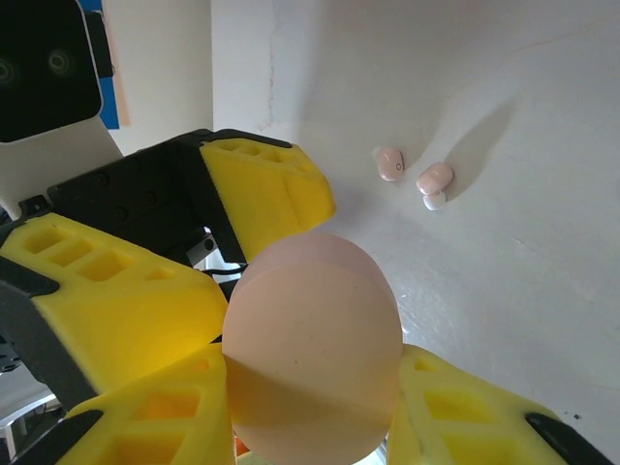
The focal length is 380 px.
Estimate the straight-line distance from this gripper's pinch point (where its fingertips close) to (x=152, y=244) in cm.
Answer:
10.3

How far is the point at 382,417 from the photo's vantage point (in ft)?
0.202

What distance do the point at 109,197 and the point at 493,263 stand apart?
18.5 cm

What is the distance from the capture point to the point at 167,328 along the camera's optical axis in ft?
0.296

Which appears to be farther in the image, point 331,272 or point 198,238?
point 198,238

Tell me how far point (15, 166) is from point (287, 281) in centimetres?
11.8

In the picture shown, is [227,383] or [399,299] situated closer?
[227,383]

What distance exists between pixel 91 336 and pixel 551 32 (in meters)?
0.197

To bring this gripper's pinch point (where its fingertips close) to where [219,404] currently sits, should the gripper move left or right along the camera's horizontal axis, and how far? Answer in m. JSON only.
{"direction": "left", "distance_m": 0.017}

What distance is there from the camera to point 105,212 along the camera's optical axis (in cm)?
14.8

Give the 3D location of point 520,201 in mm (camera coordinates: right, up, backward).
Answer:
(101, 15, -180)

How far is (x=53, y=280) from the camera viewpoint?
0.087 metres

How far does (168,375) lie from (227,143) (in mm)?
111

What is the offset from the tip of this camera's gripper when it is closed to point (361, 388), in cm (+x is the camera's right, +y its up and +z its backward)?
(0.9, 0.4, 2.2)

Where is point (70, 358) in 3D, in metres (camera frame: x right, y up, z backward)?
(-0.055, -0.029, -0.088)

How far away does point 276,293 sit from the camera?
0.254 ft

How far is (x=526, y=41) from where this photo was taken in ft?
0.542

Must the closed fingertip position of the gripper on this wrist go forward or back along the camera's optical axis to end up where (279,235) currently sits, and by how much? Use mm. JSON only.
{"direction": "forward", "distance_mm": 67}

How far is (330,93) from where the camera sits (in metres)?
0.299

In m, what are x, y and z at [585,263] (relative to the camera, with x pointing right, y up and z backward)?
(0.118, -0.013, -0.160)

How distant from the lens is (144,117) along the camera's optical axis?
579 mm

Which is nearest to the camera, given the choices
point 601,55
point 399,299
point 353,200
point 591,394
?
point 601,55

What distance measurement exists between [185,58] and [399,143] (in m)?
0.452

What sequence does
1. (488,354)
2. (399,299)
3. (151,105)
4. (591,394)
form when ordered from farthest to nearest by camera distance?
1. (151,105)
2. (399,299)
3. (488,354)
4. (591,394)

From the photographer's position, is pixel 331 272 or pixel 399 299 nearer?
pixel 331 272

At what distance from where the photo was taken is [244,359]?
80mm
